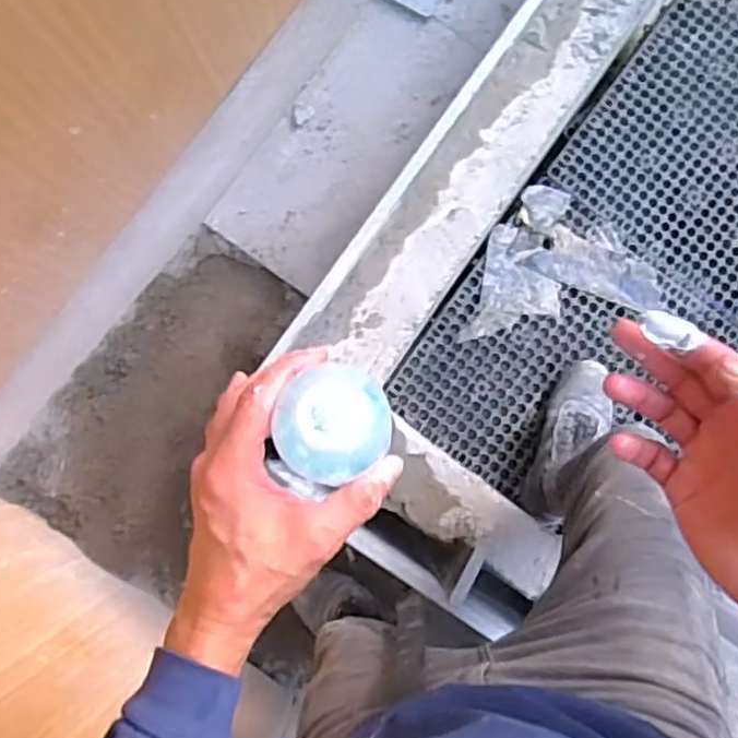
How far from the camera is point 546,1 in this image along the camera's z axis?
42.83 inches

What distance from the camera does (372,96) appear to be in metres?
1.436

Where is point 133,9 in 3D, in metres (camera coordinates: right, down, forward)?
(-0.271, -0.416, 0.824)

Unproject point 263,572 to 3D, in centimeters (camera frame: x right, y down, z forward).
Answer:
(-5.7, 11.1, 39.5)

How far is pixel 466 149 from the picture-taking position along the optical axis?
107.2 centimetres

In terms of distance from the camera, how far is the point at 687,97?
136.1 cm

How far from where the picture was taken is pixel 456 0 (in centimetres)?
145.2

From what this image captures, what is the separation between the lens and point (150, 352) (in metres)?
1.397

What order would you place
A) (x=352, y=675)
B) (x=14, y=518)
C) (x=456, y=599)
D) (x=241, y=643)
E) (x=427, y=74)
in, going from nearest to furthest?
(x=241, y=643), (x=352, y=675), (x=456, y=599), (x=14, y=518), (x=427, y=74)

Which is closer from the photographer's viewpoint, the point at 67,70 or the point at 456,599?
the point at 67,70

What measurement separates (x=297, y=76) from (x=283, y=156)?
0.154 meters

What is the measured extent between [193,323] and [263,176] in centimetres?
32.3

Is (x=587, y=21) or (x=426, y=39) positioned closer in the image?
(x=587, y=21)

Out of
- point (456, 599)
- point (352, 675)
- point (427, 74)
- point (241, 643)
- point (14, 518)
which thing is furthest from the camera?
point (427, 74)

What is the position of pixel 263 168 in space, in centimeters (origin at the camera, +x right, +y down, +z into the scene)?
(-20.7, -39.7, 140.9)

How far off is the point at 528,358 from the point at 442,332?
0.168m

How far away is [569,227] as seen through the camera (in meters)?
1.305

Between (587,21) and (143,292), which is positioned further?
(143,292)

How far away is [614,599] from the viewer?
59.7cm

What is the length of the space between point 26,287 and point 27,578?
17.36 inches

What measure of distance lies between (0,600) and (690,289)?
1250 mm

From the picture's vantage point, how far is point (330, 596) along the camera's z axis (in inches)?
52.86

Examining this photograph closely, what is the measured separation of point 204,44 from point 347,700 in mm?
871
